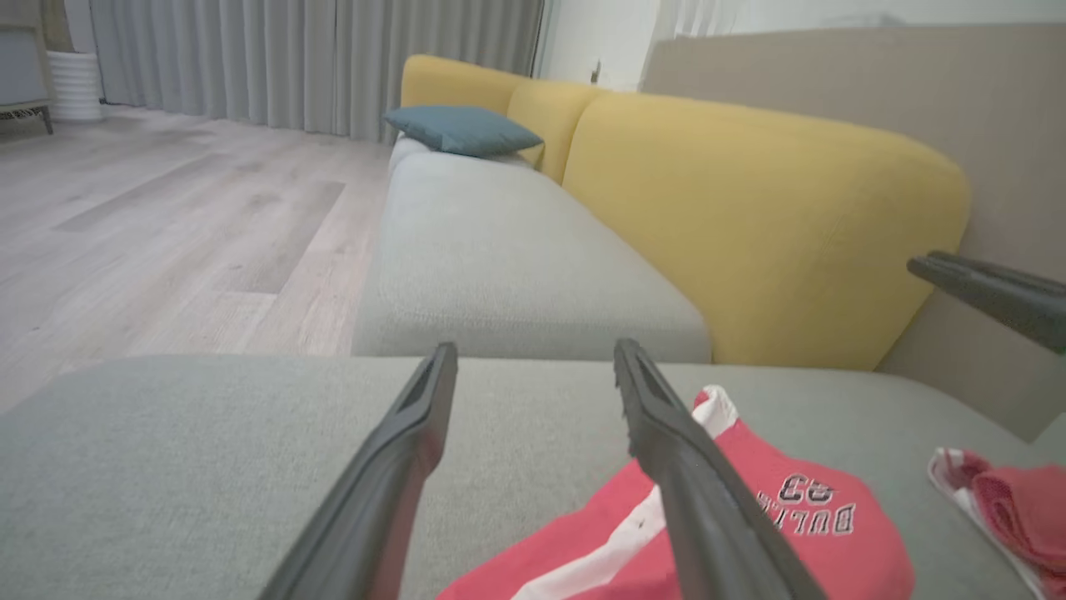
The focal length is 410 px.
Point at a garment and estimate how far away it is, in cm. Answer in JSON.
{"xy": [597, 555], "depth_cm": 21.0}
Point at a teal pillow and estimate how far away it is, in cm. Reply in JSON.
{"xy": [460, 130], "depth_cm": 147.7}
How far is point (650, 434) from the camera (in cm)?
7.9
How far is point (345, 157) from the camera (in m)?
2.58
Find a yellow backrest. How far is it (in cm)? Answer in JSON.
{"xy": [779, 207], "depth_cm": 62.8}
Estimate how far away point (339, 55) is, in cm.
289.7
